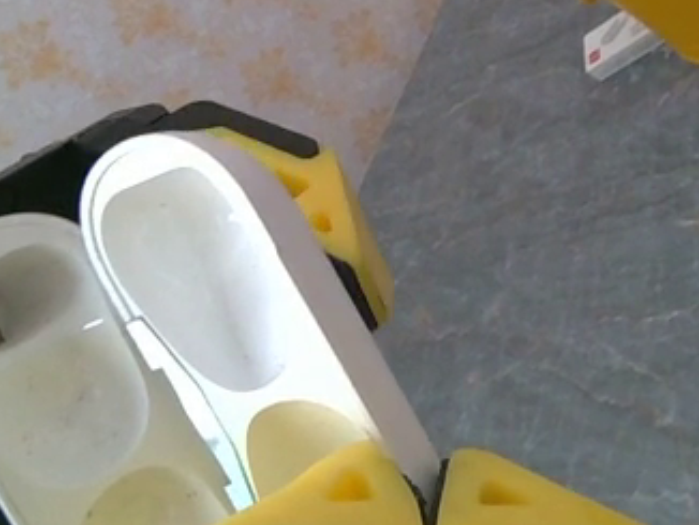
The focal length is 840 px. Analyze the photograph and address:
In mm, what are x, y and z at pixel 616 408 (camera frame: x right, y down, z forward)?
(137, 74, 425)

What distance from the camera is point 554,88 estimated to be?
555mm

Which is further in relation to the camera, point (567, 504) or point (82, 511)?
point (82, 511)

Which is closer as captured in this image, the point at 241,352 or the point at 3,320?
the point at 241,352

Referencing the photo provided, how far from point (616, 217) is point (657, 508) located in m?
0.161

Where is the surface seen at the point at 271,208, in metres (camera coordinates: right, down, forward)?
(-0.008, -0.006, 0.086)

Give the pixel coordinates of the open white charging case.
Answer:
[153, 313]

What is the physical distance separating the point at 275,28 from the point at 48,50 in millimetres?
192

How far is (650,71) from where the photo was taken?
48.0cm

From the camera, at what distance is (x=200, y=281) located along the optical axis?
0.325 ft

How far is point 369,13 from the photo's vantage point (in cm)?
78.9

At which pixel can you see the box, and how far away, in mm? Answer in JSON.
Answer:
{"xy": [616, 52], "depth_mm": 490}

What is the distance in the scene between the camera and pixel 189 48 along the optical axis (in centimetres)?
73.1

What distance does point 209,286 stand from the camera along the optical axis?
3.90 inches

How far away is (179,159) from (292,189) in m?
0.077

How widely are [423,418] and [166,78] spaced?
375 millimetres

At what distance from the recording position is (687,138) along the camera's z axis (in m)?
0.440

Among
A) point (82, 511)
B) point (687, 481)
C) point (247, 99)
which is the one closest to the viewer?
point (82, 511)

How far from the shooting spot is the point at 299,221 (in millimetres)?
87
